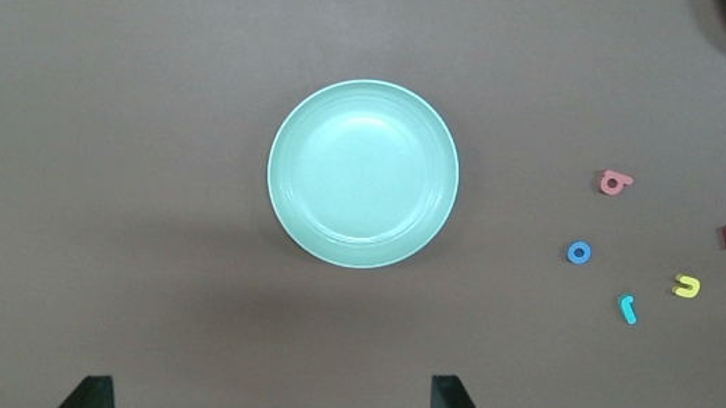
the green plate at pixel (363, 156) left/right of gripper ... right
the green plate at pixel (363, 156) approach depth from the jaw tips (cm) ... 41.5
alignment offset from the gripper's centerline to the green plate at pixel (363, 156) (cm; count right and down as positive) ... [6.9, -5.5]
